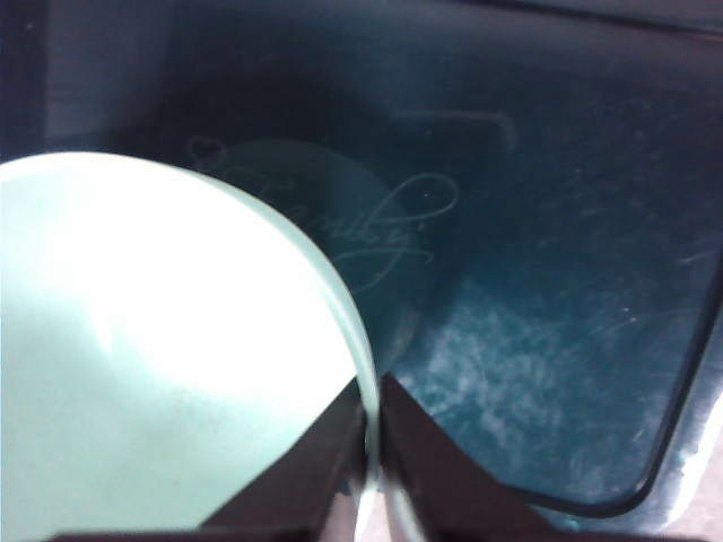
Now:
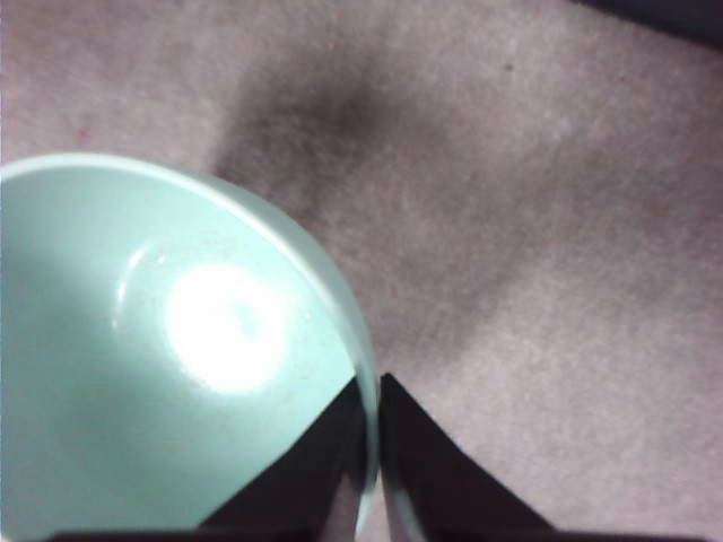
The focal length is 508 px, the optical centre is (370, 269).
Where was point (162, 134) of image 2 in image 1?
out of view
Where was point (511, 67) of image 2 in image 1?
hidden
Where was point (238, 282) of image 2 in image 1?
out of view
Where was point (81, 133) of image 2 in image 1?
out of view
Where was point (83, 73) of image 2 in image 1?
out of view
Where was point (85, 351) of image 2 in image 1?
out of view
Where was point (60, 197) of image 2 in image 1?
out of view
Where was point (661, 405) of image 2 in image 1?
out of view
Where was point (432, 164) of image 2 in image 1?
out of view
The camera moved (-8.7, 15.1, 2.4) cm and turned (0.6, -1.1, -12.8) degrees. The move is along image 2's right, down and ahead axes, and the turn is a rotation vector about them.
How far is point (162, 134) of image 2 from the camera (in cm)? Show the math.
In image 1: out of view, so can't triangulate
Depth by eye ~ 19.4 cm
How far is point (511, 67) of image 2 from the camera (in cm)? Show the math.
In image 1: hidden, so can't triangulate
Depth by eye ~ 16.4 cm
